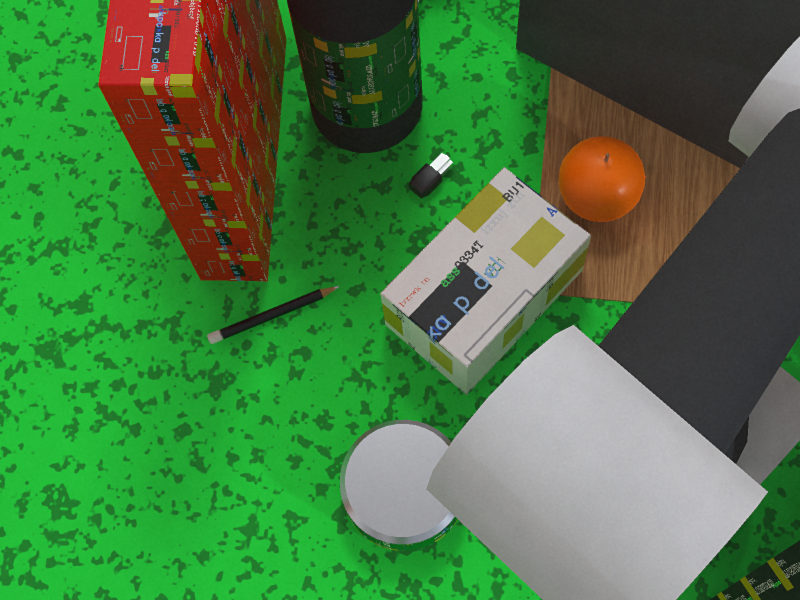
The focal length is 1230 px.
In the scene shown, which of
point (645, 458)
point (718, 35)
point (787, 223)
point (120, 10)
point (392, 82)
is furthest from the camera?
point (392, 82)

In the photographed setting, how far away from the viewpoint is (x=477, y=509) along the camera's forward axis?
1.610ft

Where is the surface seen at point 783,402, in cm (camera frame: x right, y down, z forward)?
(20.0, 5.3, 64.3)

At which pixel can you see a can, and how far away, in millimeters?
(395, 485), 826 millimeters

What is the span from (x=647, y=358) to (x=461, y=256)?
0.336 m

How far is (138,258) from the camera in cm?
93.1

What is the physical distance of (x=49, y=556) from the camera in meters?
0.854

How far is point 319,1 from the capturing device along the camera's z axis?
30.35 inches

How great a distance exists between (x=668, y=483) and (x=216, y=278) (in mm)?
517

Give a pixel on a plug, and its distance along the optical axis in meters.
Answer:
[430,176], 0.930 meters

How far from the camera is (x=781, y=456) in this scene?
62.9 cm

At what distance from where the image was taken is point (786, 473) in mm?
853

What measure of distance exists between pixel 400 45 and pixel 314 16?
7.3cm

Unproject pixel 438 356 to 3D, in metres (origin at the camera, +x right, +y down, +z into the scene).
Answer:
(0.027, 0.039, 0.855)

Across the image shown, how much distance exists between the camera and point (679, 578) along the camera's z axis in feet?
1.492

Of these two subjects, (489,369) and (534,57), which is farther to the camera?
(534,57)

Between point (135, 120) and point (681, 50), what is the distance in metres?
0.385

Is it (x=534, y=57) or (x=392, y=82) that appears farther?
(x=534, y=57)

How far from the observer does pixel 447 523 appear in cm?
81.9
